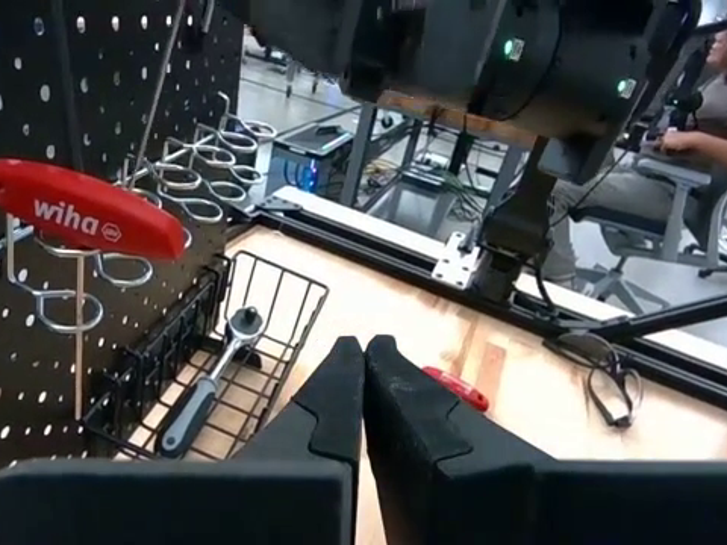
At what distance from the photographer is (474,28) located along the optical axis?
13.7 centimetres

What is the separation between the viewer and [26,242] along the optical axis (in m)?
0.196

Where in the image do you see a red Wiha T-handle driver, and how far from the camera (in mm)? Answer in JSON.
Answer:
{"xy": [82, 208], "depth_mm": 157}

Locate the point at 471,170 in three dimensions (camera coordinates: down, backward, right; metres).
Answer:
(-0.675, -3.326, 0.707)

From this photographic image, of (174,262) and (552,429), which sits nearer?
(174,262)

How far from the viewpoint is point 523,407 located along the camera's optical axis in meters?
0.550

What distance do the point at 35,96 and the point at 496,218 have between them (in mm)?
534

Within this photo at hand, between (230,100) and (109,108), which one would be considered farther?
(230,100)

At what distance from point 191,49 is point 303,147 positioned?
1.880 metres

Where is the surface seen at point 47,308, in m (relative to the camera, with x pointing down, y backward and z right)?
(0.017, -0.223, -0.153)

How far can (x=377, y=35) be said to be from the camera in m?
0.172

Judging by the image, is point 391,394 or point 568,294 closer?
point 391,394

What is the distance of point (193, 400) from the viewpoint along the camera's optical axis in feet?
1.257

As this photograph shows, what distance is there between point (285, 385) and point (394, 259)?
317mm

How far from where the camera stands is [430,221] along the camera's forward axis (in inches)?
106.39

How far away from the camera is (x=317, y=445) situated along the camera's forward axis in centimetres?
6.0

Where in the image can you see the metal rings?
[196, 159]

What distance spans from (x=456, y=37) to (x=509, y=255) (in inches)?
21.73

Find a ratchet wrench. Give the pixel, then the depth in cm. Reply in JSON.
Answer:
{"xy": [211, 382], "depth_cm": 40.6}

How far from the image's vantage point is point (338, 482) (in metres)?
0.035

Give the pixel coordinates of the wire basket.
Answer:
(238, 406)
